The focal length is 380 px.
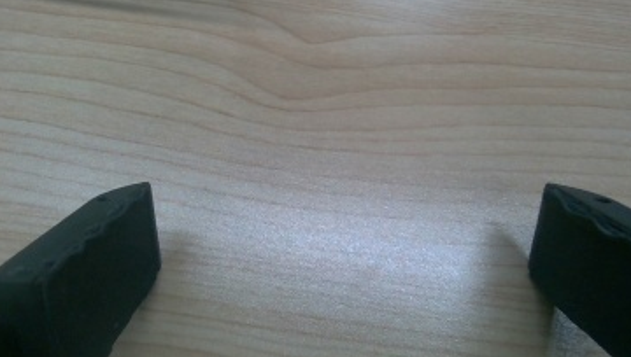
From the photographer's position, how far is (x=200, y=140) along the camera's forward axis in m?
0.12

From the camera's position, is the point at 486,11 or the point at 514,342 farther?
the point at 486,11

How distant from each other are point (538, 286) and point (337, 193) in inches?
2.24

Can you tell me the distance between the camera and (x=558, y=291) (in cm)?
8.1

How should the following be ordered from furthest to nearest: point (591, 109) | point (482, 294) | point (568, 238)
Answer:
point (591, 109) → point (482, 294) → point (568, 238)

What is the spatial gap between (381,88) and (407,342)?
0.251 ft

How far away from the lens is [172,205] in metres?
0.11

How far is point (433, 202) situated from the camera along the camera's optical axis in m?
0.11

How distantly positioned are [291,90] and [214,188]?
41mm

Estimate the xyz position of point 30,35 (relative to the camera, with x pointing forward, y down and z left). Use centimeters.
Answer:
(13.4, -5.2, 10.3)

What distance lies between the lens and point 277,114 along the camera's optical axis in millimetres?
121

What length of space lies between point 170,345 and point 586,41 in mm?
164

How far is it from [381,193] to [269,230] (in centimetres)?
3.4

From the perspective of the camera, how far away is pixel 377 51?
0.432 ft

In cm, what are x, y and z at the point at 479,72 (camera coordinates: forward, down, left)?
(12.8, -3.6, -5.5)

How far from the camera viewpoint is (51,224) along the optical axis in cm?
10.5

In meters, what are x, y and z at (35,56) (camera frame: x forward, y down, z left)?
(0.131, -0.043, 0.098)

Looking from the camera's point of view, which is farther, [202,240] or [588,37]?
[588,37]

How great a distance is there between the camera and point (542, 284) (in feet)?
0.31

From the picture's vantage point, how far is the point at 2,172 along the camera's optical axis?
113 mm

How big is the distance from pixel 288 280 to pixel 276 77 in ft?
0.22

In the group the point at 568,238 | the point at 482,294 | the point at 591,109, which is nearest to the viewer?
the point at 568,238
